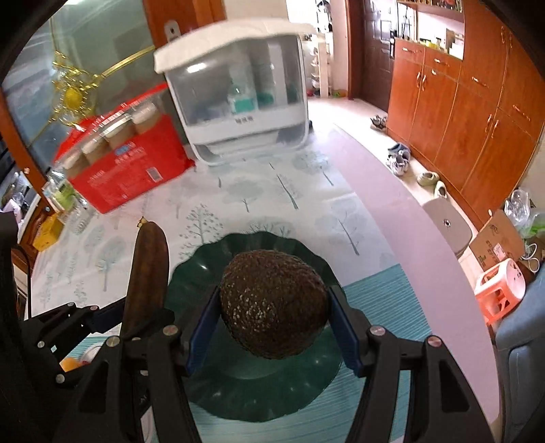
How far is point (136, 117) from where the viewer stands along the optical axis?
0.291m

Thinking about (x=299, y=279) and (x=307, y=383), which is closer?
(x=299, y=279)

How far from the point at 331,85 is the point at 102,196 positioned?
3189 mm

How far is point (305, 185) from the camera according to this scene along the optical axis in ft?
1.189

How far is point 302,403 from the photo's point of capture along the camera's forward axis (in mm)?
157

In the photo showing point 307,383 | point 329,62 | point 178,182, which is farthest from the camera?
point 329,62

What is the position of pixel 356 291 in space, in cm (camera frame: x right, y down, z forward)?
(10.6, 7.2, 24.5)

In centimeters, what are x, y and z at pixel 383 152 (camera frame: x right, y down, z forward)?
(98.8, -73.3, 157.8)

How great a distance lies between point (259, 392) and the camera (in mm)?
178

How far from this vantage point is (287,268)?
107 mm

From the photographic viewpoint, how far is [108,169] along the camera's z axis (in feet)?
1.065

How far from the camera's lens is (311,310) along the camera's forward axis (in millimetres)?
98

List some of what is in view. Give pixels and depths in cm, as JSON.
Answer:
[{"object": "avocado", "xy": [273, 304], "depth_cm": 9.5}]

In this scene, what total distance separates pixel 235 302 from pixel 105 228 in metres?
0.480

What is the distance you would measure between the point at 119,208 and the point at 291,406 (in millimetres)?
532

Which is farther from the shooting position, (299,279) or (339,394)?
(339,394)

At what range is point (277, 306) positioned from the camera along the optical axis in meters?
0.094

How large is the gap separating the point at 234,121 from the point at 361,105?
9.138ft
